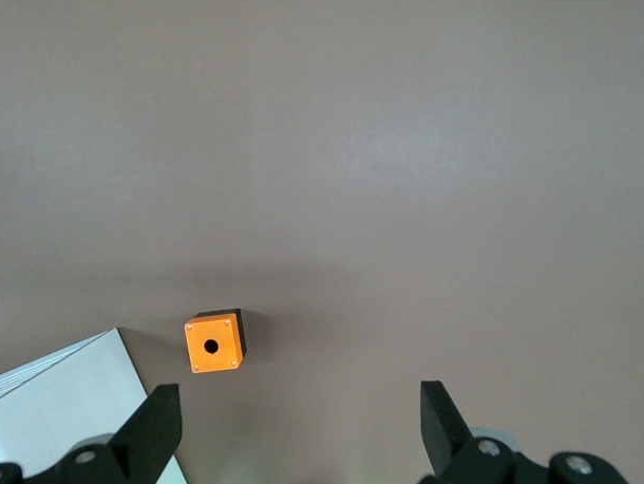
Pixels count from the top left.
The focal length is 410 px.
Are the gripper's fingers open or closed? open
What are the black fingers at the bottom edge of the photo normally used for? gripping objects
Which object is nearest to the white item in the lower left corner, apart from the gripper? the orange and black cube
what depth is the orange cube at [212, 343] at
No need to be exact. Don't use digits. sixty-two centimetres
